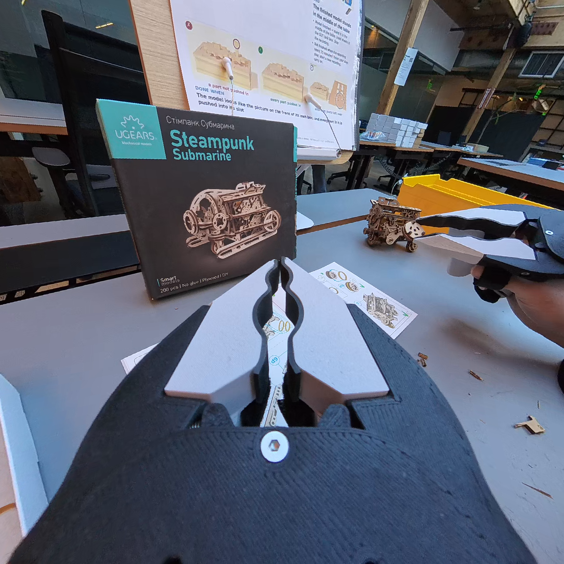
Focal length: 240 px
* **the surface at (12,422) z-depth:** 13.8cm.
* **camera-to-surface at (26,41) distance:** 251.0cm.
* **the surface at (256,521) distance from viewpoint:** 4.1cm.
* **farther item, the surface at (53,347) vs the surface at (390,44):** The surface at (390,44).
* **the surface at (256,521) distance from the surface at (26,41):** 448.9cm.
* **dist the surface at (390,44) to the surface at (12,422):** 715.7cm.
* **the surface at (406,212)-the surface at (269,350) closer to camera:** The surface at (269,350).
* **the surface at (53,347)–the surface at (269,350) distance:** 18.5cm.
